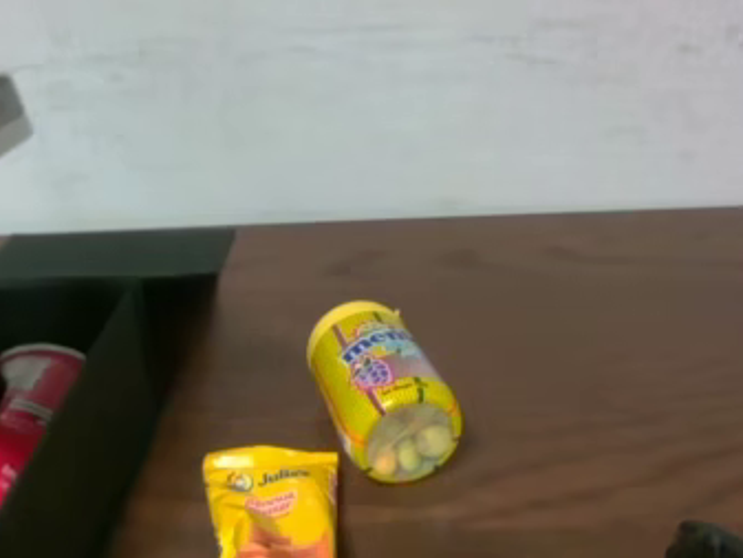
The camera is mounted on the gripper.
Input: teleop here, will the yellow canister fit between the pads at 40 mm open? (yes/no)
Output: no
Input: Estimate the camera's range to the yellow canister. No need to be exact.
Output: 312 mm
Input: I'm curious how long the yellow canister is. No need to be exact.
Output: 93 mm
